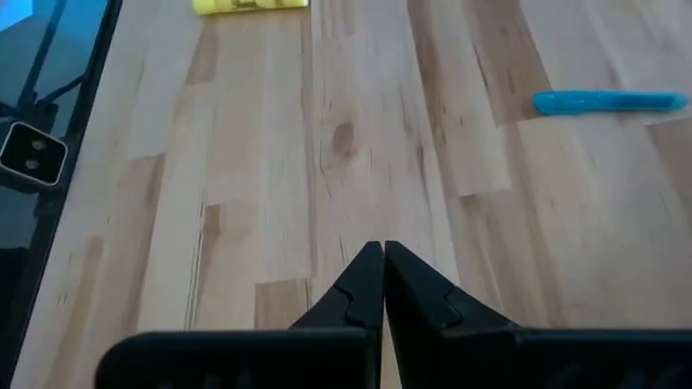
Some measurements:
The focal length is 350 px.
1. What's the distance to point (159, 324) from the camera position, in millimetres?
It's 236 mm away.
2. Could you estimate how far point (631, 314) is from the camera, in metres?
Its depth is about 0.184 m.
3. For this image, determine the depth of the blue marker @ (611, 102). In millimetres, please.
Close to 228 mm.
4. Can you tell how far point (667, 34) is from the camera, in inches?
9.6 in or so.
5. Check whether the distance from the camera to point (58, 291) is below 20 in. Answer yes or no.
Yes.
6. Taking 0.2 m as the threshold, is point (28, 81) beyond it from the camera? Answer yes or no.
Yes.
